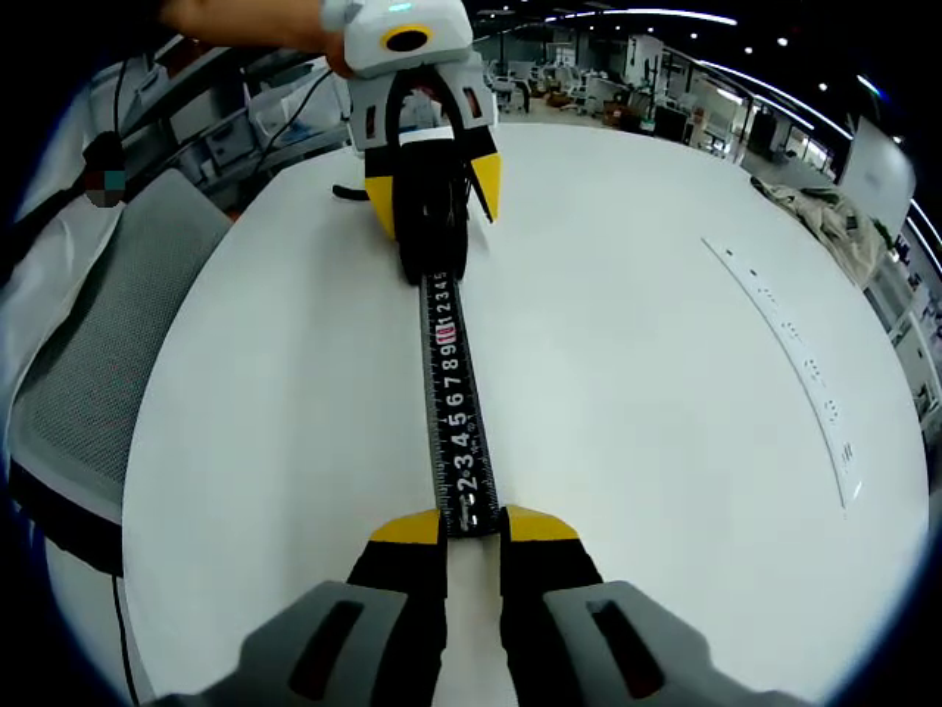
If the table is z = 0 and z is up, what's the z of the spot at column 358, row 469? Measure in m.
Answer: 0.000 m
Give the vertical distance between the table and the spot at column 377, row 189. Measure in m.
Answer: 0.059 m
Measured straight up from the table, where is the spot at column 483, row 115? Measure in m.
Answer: 0.099 m
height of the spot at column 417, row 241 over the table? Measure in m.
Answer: 0.037 m
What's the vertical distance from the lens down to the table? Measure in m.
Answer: 0.142 m
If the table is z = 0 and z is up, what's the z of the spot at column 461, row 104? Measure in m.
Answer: 0.108 m
